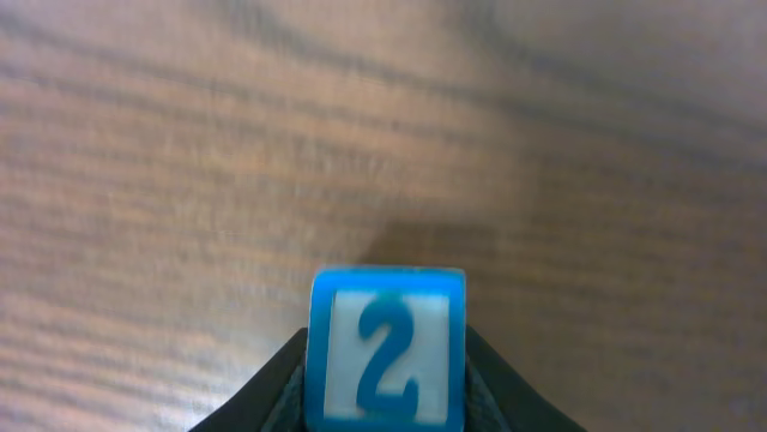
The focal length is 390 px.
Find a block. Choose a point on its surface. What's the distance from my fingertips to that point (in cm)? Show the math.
Where the fingertips would meet: pixel (379, 357), depth ≈ 9.5 cm
Block: pixel (387, 316), depth ≈ 7.4 cm
Forward = object depth - fingertip depth = 7.4 - 9.5 = -2.1 cm
Right of the fingertips ≈ 0.2 cm
Down from the fingertips ≈ -1.6 cm
Total distance = √(forward² + right² + down²) = √((-2.1)² + 0.2² + (-1.6)²) = 2.6 cm
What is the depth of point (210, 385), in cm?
10.1
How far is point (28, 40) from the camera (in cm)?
12.9
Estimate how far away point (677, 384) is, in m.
0.096
